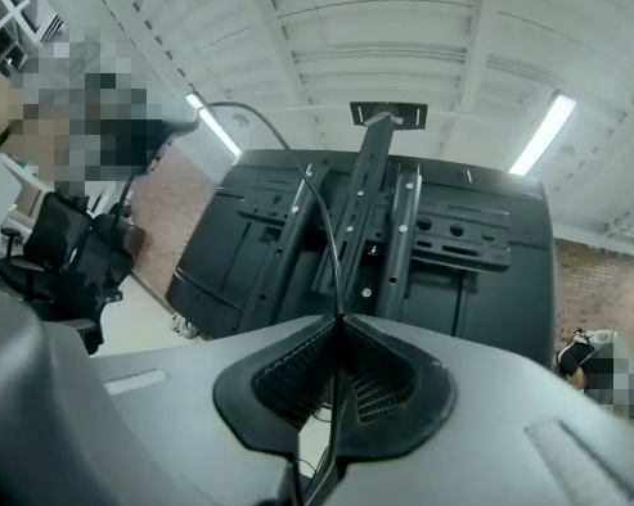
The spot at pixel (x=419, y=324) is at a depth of 14 in.
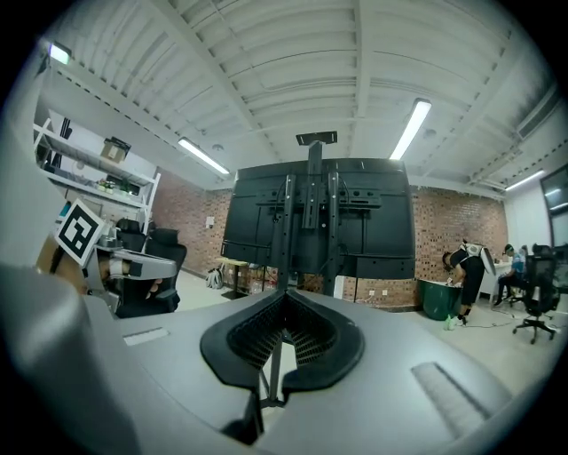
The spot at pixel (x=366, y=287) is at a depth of 81 in.
